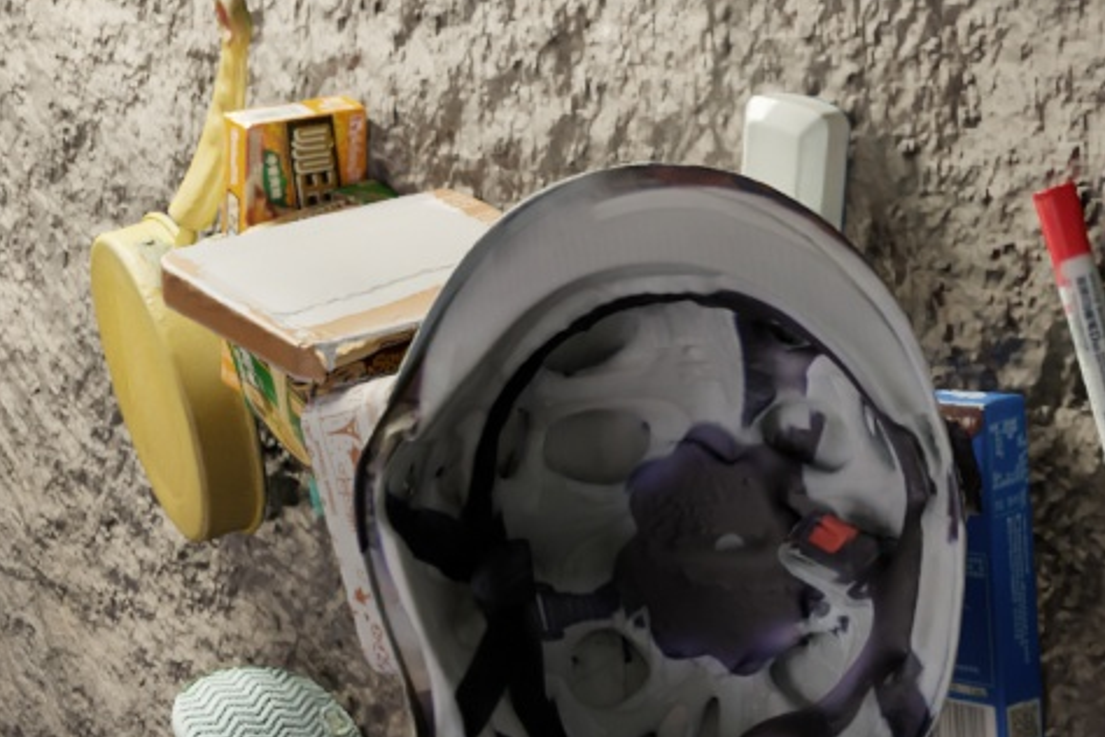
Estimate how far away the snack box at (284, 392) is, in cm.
111.1
